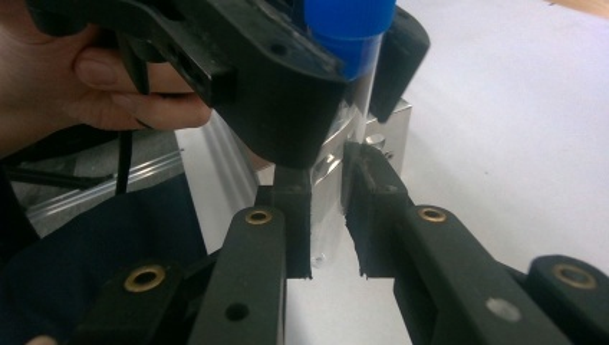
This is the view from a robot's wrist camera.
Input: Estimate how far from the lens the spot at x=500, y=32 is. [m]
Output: About 0.368 metres.
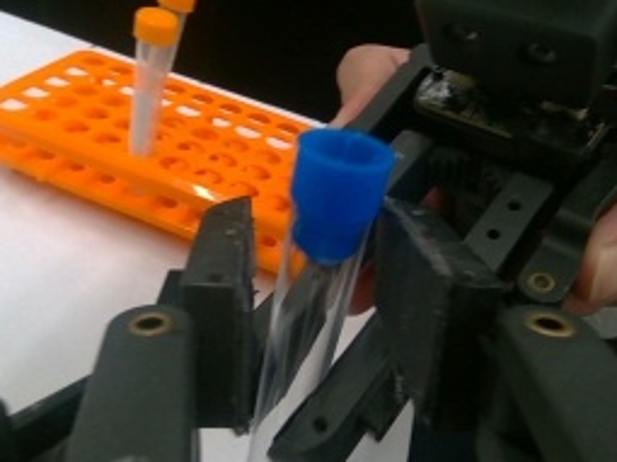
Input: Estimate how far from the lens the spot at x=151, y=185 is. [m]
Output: About 0.293 metres.
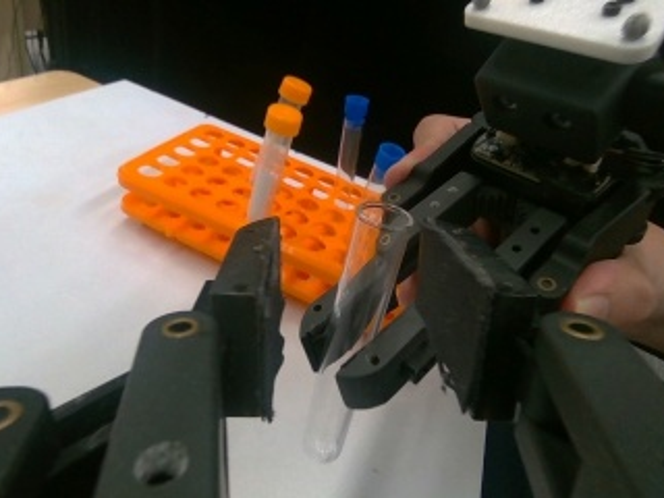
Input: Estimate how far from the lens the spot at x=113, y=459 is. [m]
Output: About 0.049 metres.
